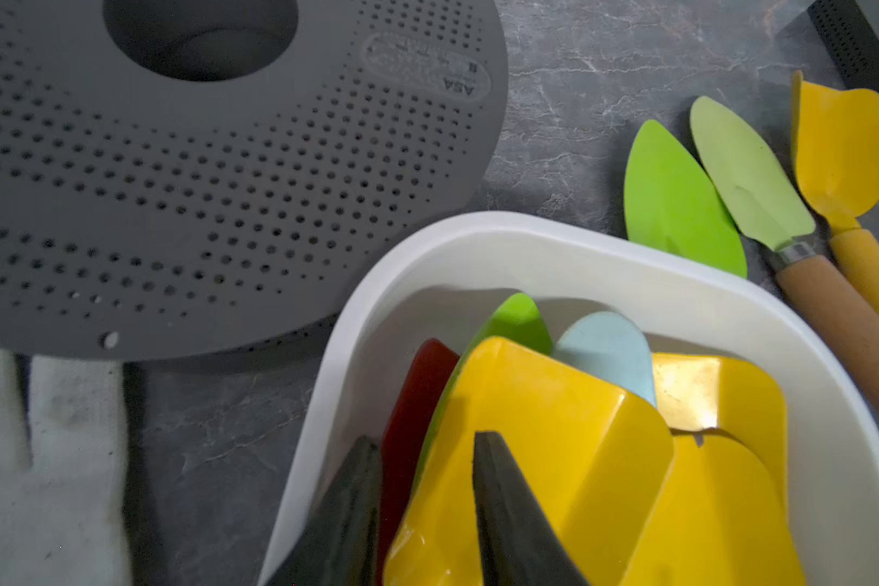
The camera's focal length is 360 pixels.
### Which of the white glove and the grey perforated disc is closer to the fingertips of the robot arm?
grey perforated disc

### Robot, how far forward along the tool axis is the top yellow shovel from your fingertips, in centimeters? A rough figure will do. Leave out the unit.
19

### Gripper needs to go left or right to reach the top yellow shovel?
right

